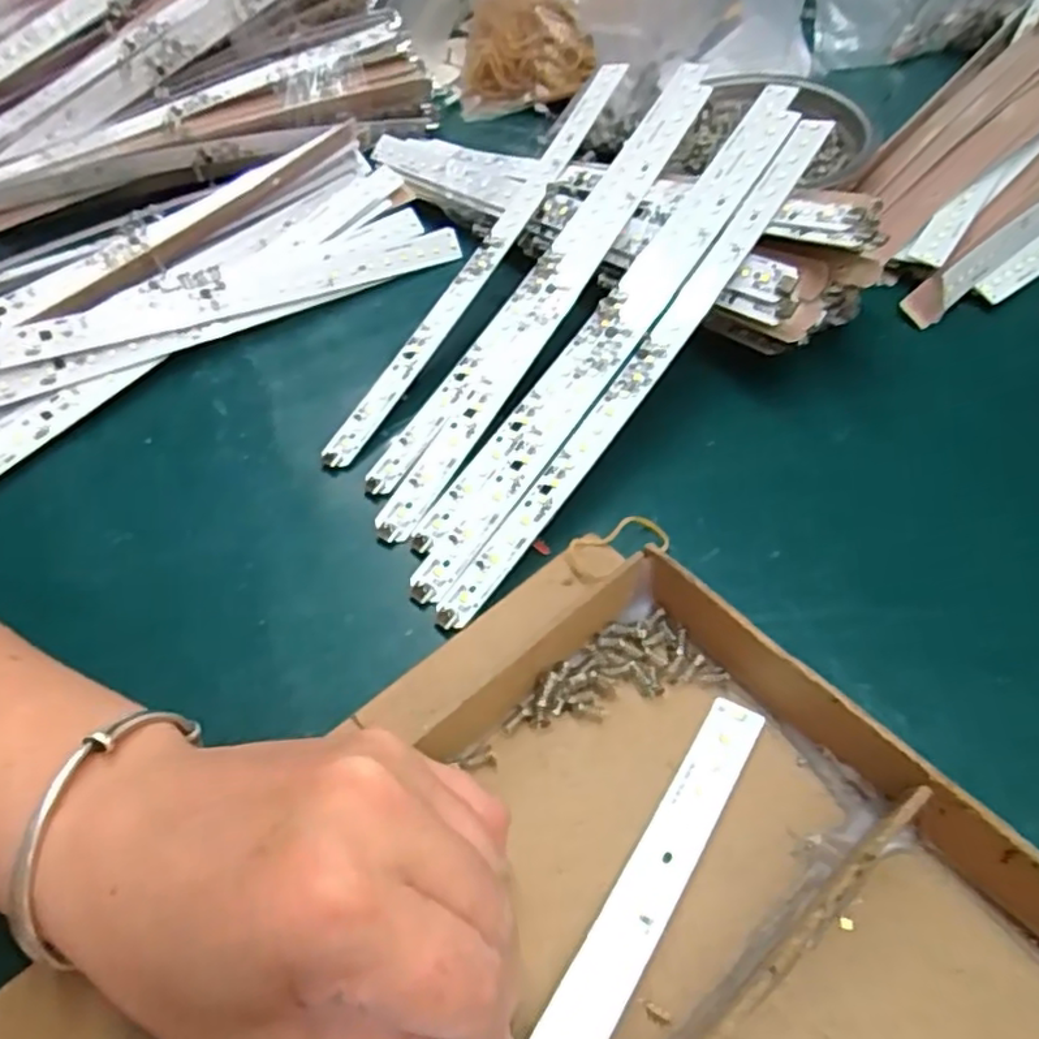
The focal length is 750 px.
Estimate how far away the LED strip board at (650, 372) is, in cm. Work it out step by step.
Opposite edges: (828, 123), (446, 628)
Real size ≈ 27.1 cm
Size in pixels = √((828 - 446)² + (628 - 123)²) = 633 px
Depth = focal length × real size / size in pixels = 750 × 27.1 / 633 = 32.1 cm
